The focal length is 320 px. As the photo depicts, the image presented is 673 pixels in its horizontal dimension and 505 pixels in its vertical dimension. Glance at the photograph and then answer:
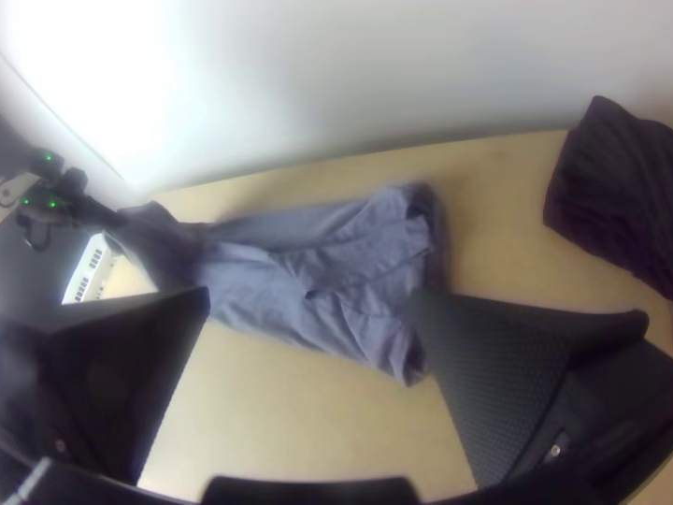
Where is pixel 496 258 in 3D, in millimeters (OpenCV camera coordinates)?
(186, 11, 340)

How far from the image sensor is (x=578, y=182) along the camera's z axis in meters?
0.255

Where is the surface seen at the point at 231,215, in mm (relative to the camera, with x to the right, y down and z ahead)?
(-202, -69, 593)

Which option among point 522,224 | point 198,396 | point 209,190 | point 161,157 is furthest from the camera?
point 161,157

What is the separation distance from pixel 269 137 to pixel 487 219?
52.2 centimetres

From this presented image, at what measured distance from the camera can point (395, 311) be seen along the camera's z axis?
1.081 feet

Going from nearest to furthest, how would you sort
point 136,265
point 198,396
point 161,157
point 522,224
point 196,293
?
point 196,293 → point 522,224 → point 198,396 → point 136,265 → point 161,157

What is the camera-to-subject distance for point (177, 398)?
1.388 ft

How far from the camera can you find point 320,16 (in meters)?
0.408

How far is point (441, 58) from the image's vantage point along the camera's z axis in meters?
0.432

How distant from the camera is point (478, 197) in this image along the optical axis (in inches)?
15.27

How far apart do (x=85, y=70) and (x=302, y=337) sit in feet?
2.878

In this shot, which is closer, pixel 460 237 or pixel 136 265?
pixel 460 237

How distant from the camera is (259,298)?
458mm

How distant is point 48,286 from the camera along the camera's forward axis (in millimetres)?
853

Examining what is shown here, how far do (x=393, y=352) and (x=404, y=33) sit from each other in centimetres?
45.2

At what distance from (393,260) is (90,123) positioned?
41.91 inches

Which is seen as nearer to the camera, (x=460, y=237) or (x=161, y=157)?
(x=460, y=237)

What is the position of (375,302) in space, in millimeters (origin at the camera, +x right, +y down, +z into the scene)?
(44, 57, 358)

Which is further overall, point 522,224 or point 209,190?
point 209,190

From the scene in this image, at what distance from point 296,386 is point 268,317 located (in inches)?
4.36

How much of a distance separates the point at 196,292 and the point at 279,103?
0.590 meters

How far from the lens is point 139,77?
1.881 feet
